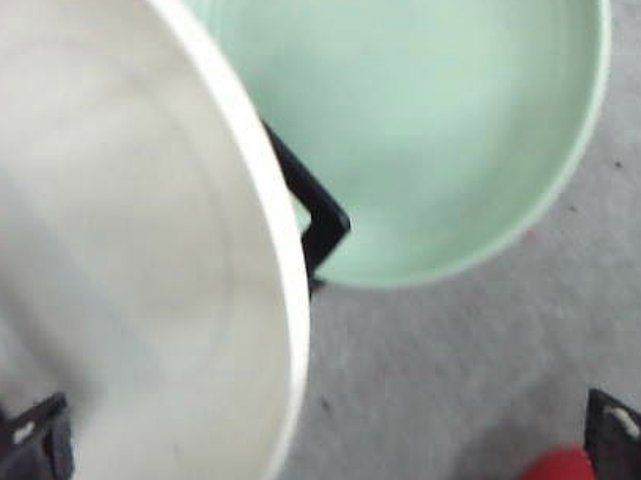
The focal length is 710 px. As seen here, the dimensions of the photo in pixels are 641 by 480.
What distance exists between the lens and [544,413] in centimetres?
37.1

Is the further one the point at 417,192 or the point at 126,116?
the point at 417,192

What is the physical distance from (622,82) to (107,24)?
0.392 m

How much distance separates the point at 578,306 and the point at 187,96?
28.6 cm

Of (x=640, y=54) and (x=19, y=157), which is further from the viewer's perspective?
(x=640, y=54)

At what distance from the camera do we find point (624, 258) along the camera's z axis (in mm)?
427

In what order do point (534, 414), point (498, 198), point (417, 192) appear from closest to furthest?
point (498, 198), point (417, 192), point (534, 414)

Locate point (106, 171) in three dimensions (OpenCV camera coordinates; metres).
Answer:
(-0.070, -0.022, 0.235)

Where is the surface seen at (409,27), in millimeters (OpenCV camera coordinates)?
(39, -94, 317)

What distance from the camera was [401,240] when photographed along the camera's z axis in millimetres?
327

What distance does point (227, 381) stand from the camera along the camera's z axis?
22.6 centimetres

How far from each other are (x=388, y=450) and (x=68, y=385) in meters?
0.152

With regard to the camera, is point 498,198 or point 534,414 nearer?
point 498,198

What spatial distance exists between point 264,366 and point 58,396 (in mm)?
79

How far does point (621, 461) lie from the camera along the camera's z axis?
10.6cm

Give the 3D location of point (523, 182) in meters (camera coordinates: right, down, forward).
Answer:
(0.083, -0.024, 0.291)

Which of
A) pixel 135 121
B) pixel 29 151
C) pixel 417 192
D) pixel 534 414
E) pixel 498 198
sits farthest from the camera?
pixel 534 414

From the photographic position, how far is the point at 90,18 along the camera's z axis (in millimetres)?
208

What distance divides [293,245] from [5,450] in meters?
0.091

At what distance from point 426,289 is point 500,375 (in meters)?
0.059

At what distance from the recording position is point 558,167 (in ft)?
0.916

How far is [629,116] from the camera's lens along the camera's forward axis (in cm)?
47.7

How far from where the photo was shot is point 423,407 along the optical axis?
355 millimetres
